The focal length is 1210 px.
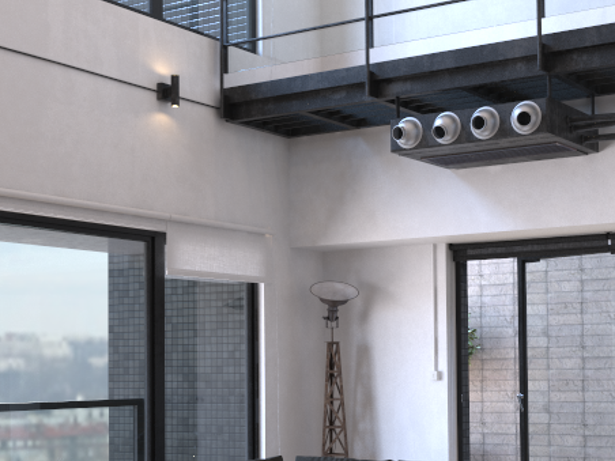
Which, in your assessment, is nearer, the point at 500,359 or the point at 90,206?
the point at 90,206

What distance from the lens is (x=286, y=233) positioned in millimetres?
8233

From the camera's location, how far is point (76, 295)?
6.73 meters

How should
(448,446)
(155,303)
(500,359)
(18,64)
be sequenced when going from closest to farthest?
1. (18,64)
2. (155,303)
3. (448,446)
4. (500,359)

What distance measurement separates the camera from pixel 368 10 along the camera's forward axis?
7.10 meters

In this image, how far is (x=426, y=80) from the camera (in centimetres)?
695

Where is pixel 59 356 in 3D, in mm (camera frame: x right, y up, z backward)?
(-1339, -687, -6584)

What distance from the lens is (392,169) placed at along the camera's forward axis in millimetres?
7830

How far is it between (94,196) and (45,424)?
1282 mm

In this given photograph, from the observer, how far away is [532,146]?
6.76 metres

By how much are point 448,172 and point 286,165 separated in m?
1.25

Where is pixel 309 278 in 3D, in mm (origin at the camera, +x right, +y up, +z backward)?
(16, -334, -8415)

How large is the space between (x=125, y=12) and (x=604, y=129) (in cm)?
285

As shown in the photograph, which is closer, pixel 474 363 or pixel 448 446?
pixel 448 446

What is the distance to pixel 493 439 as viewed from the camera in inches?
439

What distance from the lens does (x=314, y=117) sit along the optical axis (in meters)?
7.65

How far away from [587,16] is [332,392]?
117 inches

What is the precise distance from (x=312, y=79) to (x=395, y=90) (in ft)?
1.86

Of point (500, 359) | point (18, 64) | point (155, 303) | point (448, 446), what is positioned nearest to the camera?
point (18, 64)

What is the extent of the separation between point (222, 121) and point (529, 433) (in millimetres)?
3073

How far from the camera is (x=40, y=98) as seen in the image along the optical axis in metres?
6.52

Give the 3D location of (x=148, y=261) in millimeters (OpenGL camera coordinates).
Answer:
(-932, -189, -7203)

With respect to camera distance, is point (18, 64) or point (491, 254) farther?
point (491, 254)
